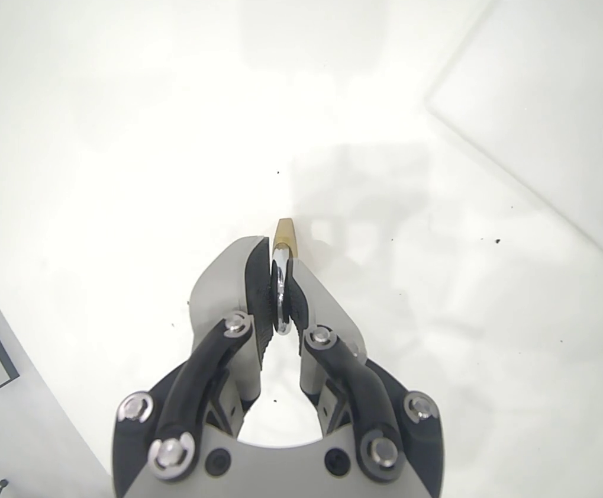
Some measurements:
Estimate depth: the brass lock located at (286, 234).

15 centimetres

Has point (63, 269) got more than 10 centimetres of space between it and the camera? Reply YES or NO.

YES

camera to point (516, 267) distance pls

15 centimetres

